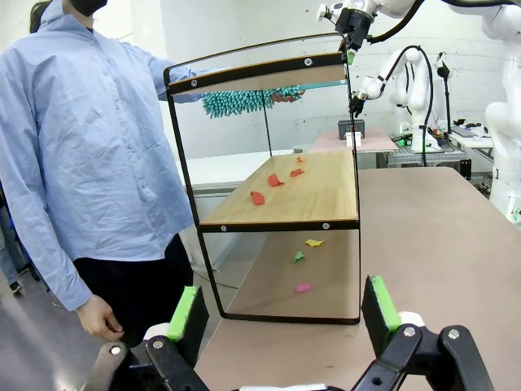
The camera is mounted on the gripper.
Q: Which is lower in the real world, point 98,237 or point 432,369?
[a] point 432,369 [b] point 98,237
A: b
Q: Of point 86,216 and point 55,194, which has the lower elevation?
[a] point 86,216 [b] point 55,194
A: a
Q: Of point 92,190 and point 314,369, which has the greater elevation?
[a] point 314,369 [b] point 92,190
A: b
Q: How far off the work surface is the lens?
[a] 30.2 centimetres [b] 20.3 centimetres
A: a
